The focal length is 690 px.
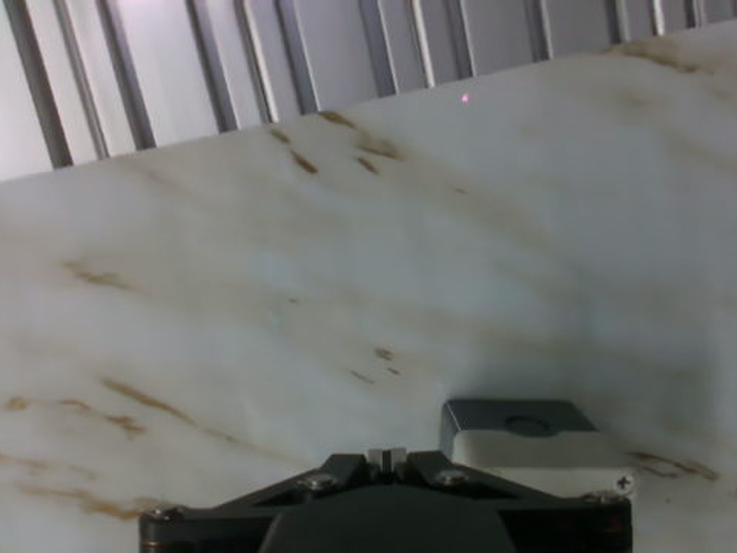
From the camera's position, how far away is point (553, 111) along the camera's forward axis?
1.141ft

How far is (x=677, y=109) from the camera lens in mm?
351

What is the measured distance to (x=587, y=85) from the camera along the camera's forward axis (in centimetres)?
34.7

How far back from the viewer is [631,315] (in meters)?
0.370

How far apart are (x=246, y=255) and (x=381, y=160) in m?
0.083

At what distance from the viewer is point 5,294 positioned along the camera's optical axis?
348mm

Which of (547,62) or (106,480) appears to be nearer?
(547,62)

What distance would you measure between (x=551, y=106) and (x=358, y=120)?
0.098 meters

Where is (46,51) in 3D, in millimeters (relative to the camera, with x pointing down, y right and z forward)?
(-105, -150, 331)

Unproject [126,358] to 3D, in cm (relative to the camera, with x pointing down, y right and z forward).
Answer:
(4.1, -12.2, 35.7)

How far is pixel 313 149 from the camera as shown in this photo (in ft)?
1.130

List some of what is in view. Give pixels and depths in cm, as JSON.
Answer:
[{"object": "marble tabletop", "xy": [363, 263], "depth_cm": 35.6}, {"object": "grey box", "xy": [527, 433], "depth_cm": 33.1}]

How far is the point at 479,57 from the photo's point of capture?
0.342m

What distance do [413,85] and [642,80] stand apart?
11.7 cm

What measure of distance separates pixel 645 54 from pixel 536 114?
0.063 metres

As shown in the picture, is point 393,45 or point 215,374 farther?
point 215,374

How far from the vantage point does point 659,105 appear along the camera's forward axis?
350 mm
